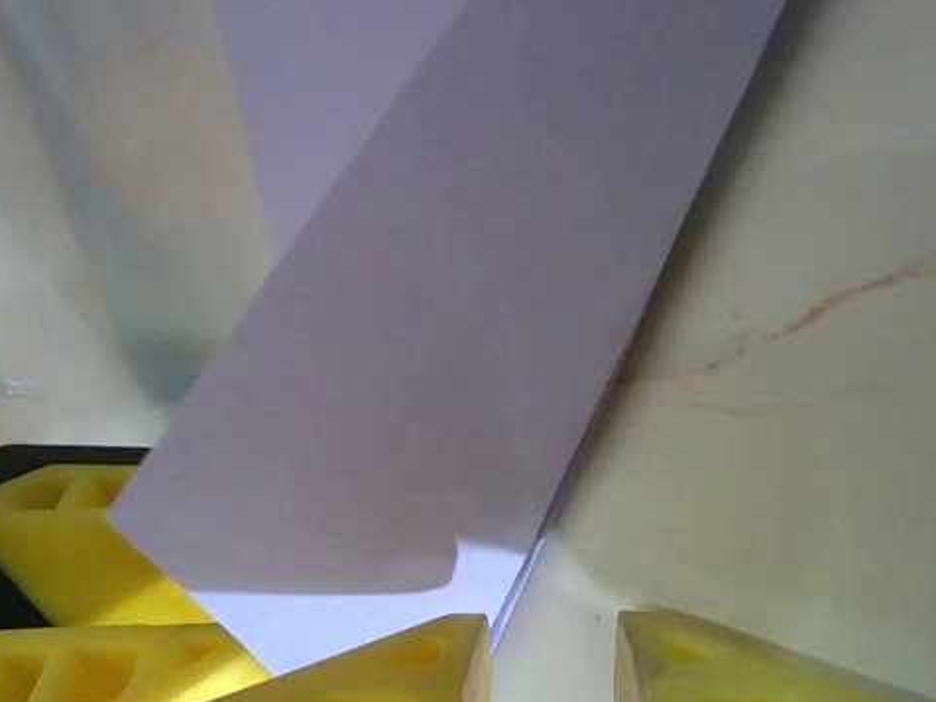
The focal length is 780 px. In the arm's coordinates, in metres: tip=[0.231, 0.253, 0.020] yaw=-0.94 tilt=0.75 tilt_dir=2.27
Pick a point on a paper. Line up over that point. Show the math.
Paper: pixel (352, 482)
Where the gripper would land: (604, 609)
Error right in the image: about -0.029 m
Error up in the image: about 0.014 m
Image right, in the arm's axes = (cos(yaw), sin(yaw)) = (cos(-0.94), sin(-0.94)) = (0.590, -0.808)
Image up, in the arm's axes = (-sin(yaw), cos(yaw)) = (0.808, 0.590)
Move = error right * image right + error up * image up = -0.029 * (0.590, -0.808) + 0.014 * (0.808, 0.590) = (-0.006, 0.032) m
Goal = tip + move = (0.231, 0.253) + (-0.006, 0.032) = (0.225, 0.285) m
Distance to move = sqrt((-0.006)^2 + 0.032^2) = 0.033 m
Lined up before the move (within 0.02 m)? 0.033 >= 0.02, so no
